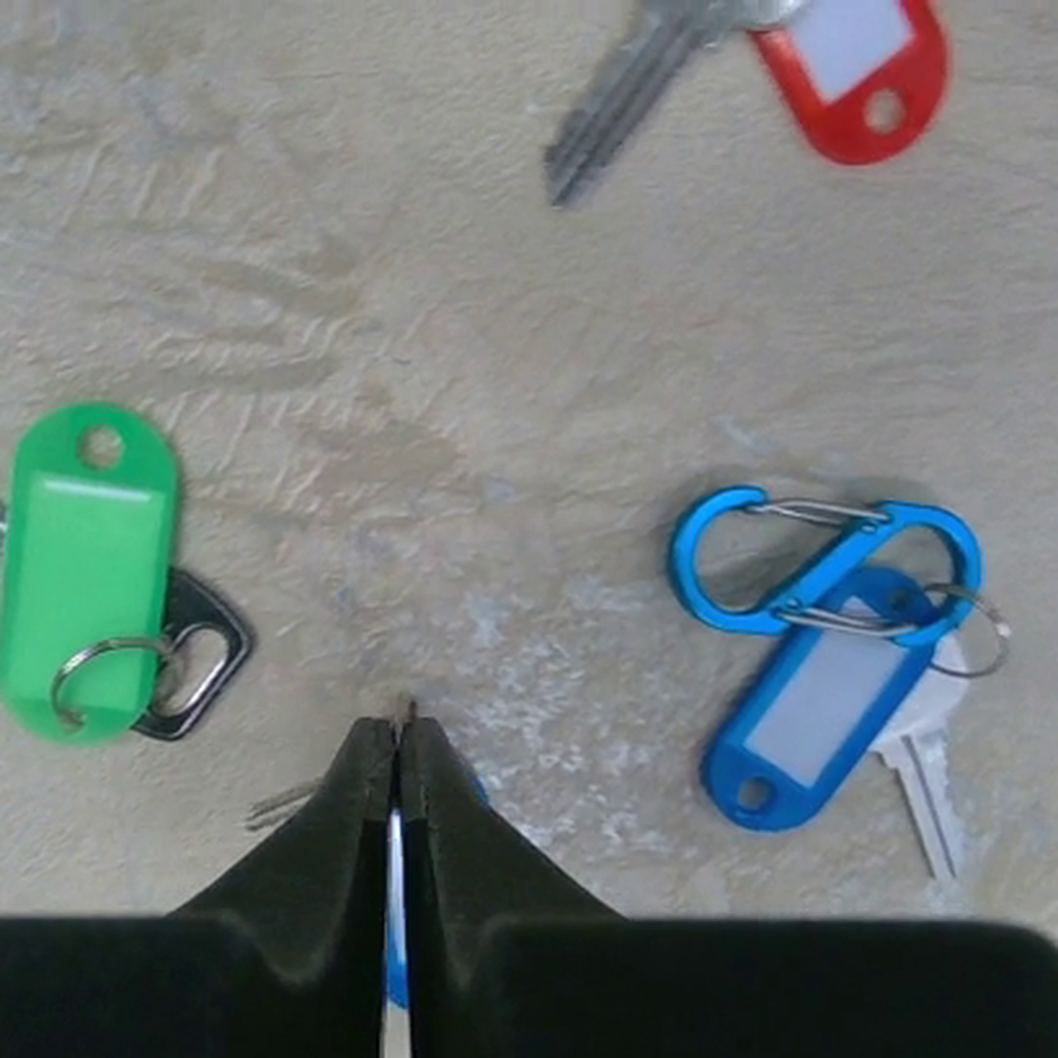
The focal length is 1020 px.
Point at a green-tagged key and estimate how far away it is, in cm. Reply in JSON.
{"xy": [83, 568], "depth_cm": 14.0}
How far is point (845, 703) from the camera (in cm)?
16.5
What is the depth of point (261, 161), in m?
0.133
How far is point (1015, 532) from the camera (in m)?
0.167
